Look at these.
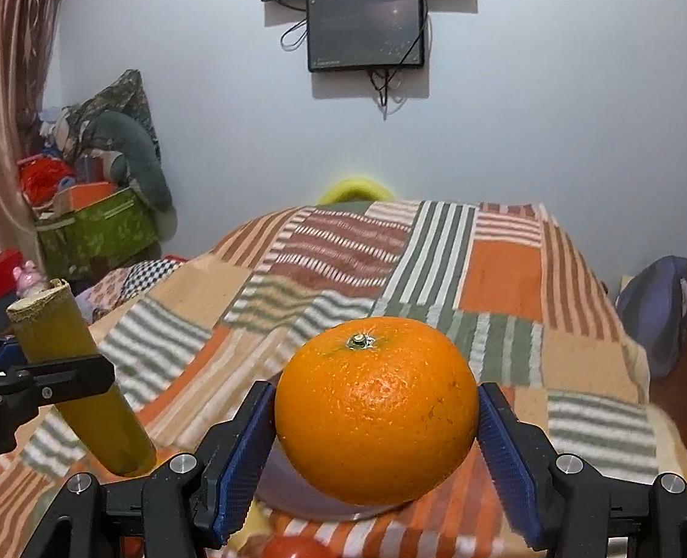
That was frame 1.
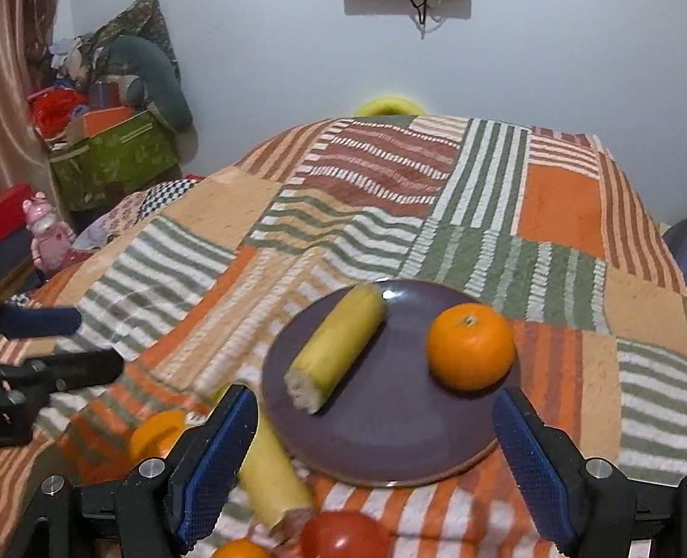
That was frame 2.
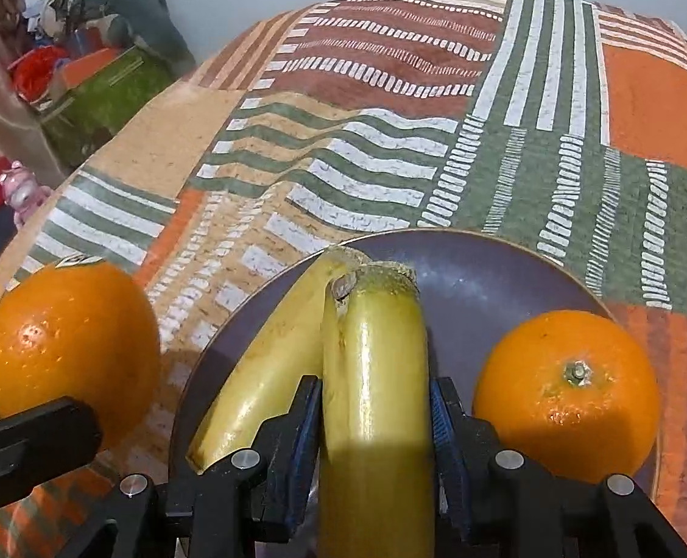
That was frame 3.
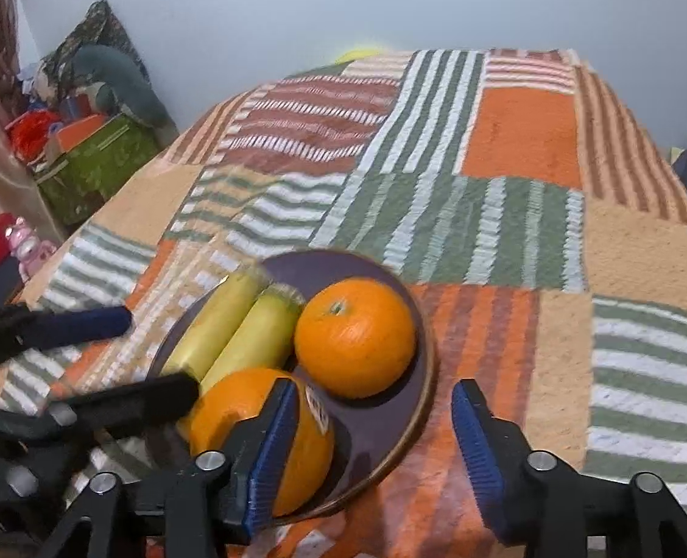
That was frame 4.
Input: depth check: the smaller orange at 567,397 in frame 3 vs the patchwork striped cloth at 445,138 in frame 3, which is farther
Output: The patchwork striped cloth
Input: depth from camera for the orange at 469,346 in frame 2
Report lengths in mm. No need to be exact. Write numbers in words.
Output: Two hundred thirty-six millimetres
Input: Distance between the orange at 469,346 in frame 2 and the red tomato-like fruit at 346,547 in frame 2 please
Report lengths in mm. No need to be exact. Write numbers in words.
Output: One hundred forty-eight millimetres
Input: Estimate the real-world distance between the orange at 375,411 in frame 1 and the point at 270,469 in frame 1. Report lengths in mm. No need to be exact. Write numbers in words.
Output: Two hundred forty millimetres
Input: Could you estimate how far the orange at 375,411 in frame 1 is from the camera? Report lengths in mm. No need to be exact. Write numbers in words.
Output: Ninety-one millimetres
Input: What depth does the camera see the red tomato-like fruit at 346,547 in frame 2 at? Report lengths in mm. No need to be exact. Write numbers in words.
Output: One hundred forty-seven millimetres
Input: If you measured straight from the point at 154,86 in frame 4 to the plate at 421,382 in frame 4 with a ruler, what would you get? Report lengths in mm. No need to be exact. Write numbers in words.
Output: One thousand six hundred eighty-four millimetres
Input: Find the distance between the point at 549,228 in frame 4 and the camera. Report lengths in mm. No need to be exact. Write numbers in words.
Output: Two hundred seventy millimetres
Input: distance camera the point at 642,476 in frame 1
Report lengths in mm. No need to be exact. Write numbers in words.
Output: Two hundred twenty-one millimetres
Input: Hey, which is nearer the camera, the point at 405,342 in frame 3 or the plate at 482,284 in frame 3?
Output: The point at 405,342 in frame 3
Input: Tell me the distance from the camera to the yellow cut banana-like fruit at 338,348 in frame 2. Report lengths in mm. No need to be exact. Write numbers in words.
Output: Two hundred sixty-seven millimetres
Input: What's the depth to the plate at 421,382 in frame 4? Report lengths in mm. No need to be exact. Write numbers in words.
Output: One hundred eighty-one millimetres
